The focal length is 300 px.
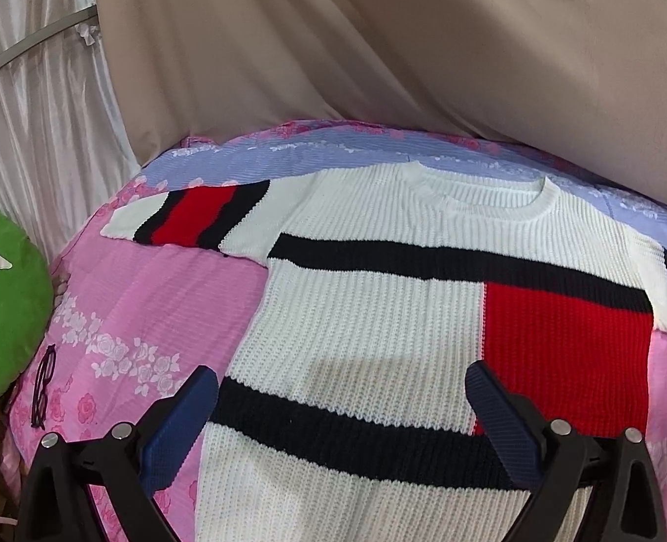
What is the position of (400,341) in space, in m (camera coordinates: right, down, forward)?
(0.058, 0.061, 0.258)

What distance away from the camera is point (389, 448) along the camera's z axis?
0.200 meters

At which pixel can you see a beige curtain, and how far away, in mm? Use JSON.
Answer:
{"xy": [390, 54], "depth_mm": 419}

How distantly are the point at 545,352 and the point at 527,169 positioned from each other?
1.196 ft

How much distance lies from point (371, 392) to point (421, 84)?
19.70 inches

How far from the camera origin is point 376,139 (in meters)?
0.535

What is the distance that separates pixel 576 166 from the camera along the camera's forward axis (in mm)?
425

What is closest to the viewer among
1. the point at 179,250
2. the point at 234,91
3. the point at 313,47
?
the point at 179,250

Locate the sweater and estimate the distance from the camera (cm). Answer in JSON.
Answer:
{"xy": [380, 331], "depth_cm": 26.7}

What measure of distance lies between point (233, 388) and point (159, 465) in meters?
0.190

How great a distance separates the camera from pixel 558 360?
0.217 m

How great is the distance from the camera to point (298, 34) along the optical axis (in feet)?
1.409

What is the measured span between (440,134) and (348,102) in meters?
0.198

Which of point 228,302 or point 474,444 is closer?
point 474,444

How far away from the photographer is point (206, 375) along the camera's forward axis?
0.098 meters

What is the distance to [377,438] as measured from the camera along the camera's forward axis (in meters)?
0.207

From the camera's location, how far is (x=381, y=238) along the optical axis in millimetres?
338

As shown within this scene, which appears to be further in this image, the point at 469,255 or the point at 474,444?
the point at 469,255

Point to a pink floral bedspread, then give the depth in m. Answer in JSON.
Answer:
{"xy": [153, 311], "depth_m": 0.326}

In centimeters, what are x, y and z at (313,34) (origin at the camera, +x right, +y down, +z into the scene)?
(-3.8, -42.3, 42.2)
